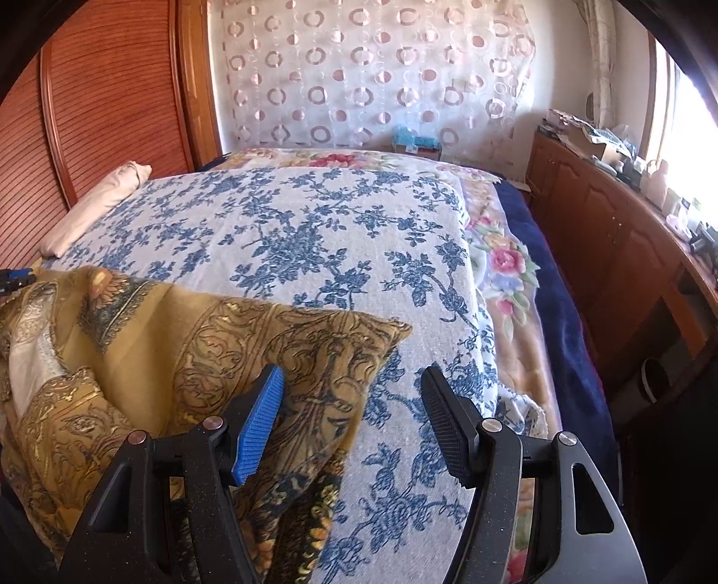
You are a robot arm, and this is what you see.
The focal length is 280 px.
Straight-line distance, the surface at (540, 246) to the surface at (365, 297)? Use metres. 0.801 metres
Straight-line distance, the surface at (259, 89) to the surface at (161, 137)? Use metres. 1.126 metres
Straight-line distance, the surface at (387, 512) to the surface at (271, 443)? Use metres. 0.061 metres
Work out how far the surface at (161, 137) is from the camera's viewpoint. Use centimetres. 87.6 centimetres
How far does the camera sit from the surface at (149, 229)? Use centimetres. 26.3 centimetres
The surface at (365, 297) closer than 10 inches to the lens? Yep
